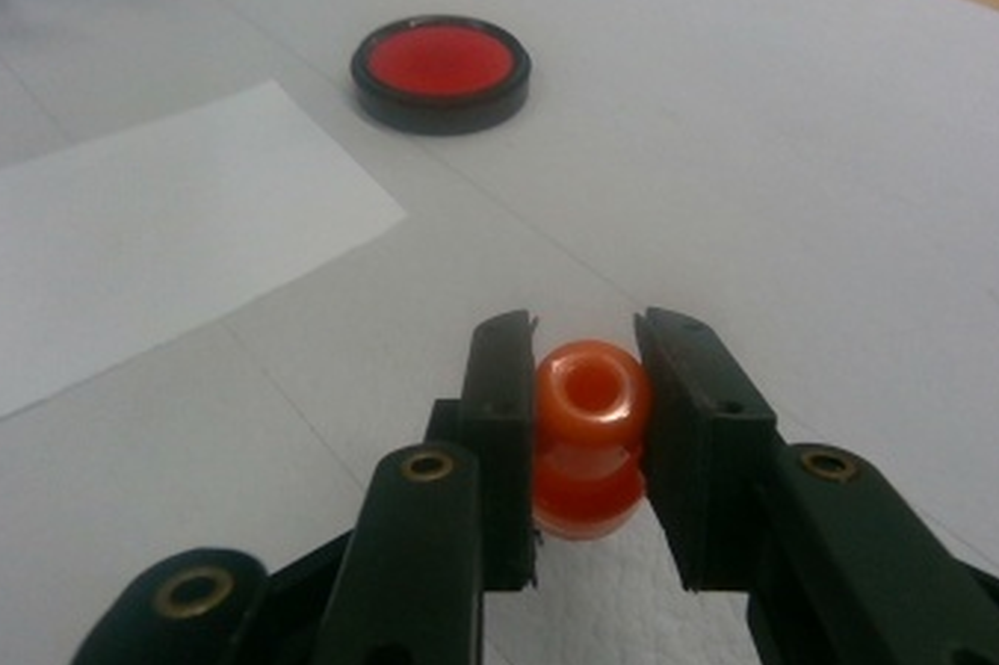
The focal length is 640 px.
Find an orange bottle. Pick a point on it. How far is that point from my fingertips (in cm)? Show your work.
Where the fingertips would meet: pixel (581, 364), depth ≈ 11.2 cm
Orange bottle: pixel (589, 379), depth ≈ 9.2 cm
Forward = object depth − fingertip depth = 9.2 − 11.2 = -2.0 cm
Right of the fingertips ≈ 0.0 cm
Down from the fingertips ≈ 0.1 cm
Straight-line distance = √(forward² + right² + down²) = √((-2.0)² + 0.0² + 0.1²) = 2.0 cm
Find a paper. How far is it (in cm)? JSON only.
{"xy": [90, 249], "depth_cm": 19.2}
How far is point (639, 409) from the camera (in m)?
0.090
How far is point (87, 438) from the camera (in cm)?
15.2
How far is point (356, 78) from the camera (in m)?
0.237
